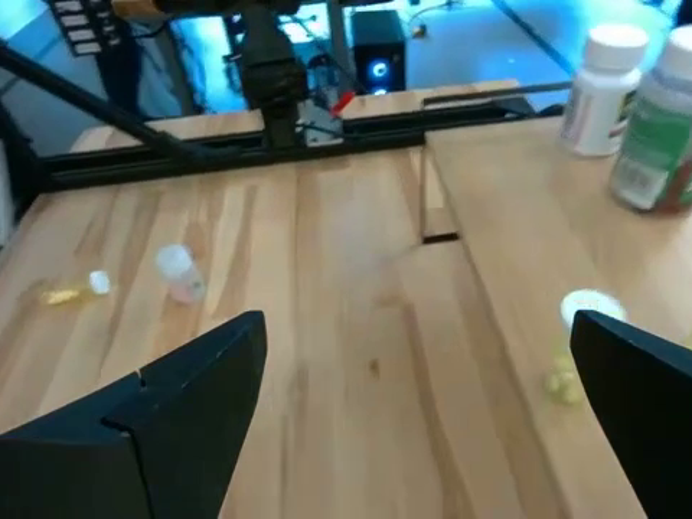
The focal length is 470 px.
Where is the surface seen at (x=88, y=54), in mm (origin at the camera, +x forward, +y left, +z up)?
(1658, 878, 706)

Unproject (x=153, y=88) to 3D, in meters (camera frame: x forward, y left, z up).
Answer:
(1.897, 0.755, 0.677)

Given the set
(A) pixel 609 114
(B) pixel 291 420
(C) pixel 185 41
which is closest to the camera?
(A) pixel 609 114

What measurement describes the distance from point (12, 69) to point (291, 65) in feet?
1.091

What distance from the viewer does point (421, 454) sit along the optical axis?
0.366m

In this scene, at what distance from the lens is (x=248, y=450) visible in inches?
15.30

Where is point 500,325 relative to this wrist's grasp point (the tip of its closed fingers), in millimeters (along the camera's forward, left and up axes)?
(163, -72, -22)

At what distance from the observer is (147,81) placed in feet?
6.194

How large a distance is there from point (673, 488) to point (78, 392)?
1.613 ft

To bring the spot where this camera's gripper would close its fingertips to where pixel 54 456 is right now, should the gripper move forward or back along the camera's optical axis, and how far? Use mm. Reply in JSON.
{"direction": "back", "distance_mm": 60}

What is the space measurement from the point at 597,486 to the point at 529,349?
0.076 meters

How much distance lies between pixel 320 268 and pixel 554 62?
9.018 ft

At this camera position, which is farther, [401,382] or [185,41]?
[185,41]

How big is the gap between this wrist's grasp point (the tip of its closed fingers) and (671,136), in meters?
0.267

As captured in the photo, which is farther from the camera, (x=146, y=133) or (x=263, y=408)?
(x=146, y=133)

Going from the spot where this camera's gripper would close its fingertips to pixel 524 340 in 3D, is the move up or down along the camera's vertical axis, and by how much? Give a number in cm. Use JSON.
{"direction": "down", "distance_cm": 3.0}

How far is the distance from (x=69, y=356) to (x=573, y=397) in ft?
1.530

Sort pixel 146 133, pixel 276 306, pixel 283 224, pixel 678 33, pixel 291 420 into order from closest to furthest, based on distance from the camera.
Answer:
pixel 678 33 → pixel 291 420 → pixel 276 306 → pixel 283 224 → pixel 146 133

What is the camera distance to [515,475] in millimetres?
344

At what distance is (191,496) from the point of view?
7.4 cm

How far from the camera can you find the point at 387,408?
1.305 ft

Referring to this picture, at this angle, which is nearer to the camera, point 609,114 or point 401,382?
point 609,114

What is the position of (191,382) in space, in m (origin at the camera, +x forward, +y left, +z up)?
(0.073, 0.023, -0.019)

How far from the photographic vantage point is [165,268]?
489mm

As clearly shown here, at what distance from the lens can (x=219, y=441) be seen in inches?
3.26

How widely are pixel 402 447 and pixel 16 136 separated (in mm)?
641

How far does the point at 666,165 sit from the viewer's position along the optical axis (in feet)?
0.941
